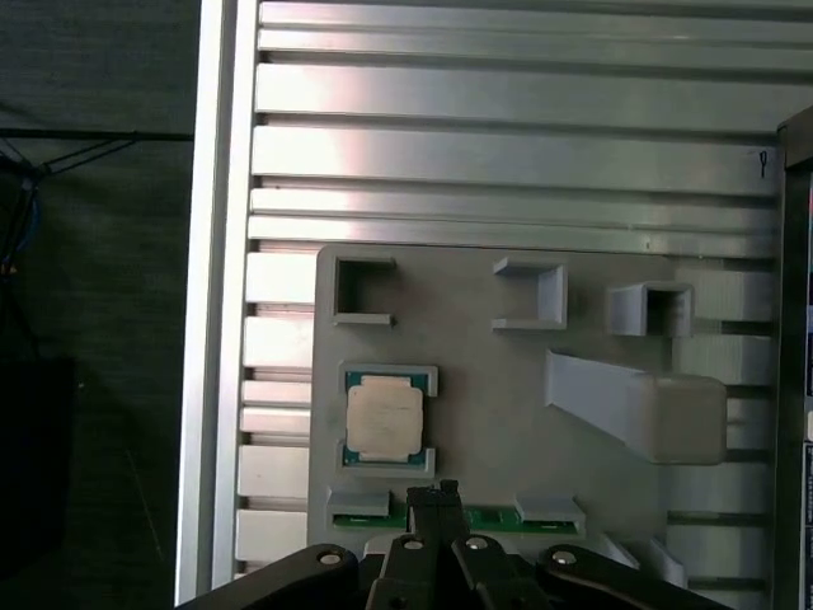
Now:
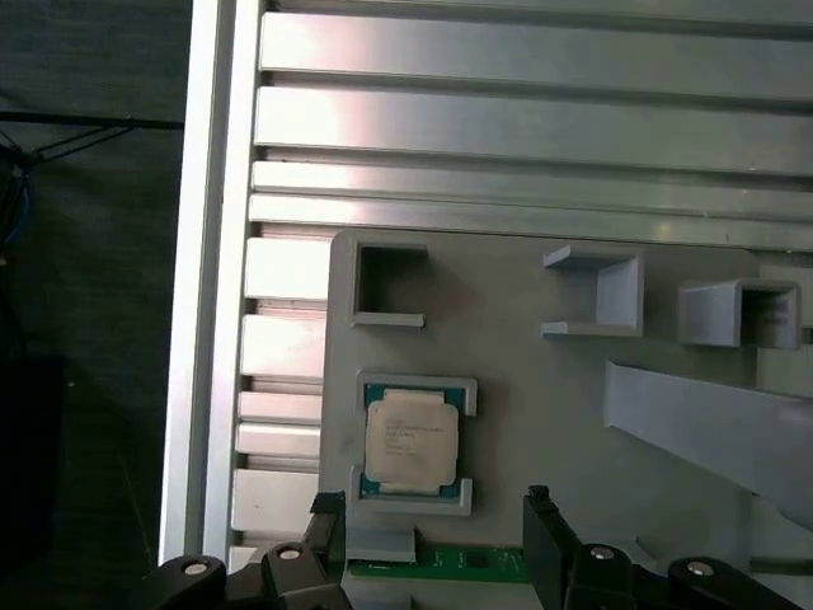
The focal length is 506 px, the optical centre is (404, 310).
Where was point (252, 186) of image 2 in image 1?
[250, 209]
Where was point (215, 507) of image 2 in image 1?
[223, 478]
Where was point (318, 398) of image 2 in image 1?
[308, 385]
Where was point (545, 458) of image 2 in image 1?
[497, 431]
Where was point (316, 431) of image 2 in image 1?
[307, 412]
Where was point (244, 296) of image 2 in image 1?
[245, 301]
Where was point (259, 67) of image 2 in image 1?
[255, 110]
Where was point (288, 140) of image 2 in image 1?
[281, 170]
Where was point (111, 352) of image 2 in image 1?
[118, 354]
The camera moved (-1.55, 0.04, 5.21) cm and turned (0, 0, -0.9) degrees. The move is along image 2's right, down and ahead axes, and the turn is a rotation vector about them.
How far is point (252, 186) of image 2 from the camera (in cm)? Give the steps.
In image 1: (250, 209)
Lens distortion: small
Without the rotation = (250, 209) rotated by (0, 0, 0.9) degrees = (252, 207)
Parallax in y = 207 - 186 = 21 px
Pixels from centre = 207 - 310 = -103 px
Depth = (focal length * move down - pixels from centre * move ahead) / parallax = (506 * 0.04 - (-103) * 5.21) / 21 = (20.24 - (-536.63)) / 21 = 556.87 / 21 = 26.5 cm
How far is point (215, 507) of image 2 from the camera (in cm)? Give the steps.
In image 1: (223, 478)
Lens distortion: small
Without the rotation = (223, 478) rotated by (0, 0, 0.9) degrees = (220, 475)
Parallax in y = 475 - 507 = -32 px
Pixels from centre = 475 - 310 = 165 px
Depth = (focal length * move down - pixels from centre * move ahead) / parallax = (506 * 0.04 - 165 * 5.21) / (-32) = (20.24 - 859.65) / (-32) = -839.41 / (-32) = 26.2 cm
